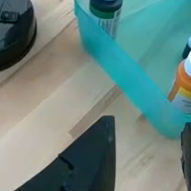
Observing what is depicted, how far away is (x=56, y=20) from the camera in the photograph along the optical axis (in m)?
0.413

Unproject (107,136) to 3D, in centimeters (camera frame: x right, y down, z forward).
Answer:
(0.3, 1.1, 8.9)

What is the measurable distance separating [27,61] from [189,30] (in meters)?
0.209

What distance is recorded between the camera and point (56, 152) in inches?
12.72

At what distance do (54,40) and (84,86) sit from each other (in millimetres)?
73

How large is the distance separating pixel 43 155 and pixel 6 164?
1.32 inches

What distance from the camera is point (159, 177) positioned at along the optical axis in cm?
31.4

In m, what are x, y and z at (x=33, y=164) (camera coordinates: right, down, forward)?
(-0.057, 0.064, 0.315)

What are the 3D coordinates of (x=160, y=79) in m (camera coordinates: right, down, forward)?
(0.075, -0.019, 0.374)

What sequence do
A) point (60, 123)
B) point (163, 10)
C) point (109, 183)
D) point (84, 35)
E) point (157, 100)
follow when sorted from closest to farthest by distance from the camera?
point (109, 183)
point (157, 100)
point (60, 123)
point (84, 35)
point (163, 10)

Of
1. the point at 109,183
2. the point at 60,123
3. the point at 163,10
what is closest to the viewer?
the point at 109,183

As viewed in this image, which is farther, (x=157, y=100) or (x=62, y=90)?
(x=62, y=90)

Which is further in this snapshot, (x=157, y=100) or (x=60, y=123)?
(x=60, y=123)

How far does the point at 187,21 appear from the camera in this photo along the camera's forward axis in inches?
16.76

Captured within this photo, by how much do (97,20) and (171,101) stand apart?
11.6 centimetres

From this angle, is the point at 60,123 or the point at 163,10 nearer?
the point at 60,123

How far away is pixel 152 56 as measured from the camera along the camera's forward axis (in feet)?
1.285

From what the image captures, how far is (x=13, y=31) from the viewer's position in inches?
14.30

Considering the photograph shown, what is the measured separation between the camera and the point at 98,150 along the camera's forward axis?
0.080m

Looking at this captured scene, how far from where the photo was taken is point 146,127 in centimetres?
34.2

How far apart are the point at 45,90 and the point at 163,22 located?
18.0 cm

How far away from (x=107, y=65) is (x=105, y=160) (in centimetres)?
28.9

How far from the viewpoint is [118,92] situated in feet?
1.189
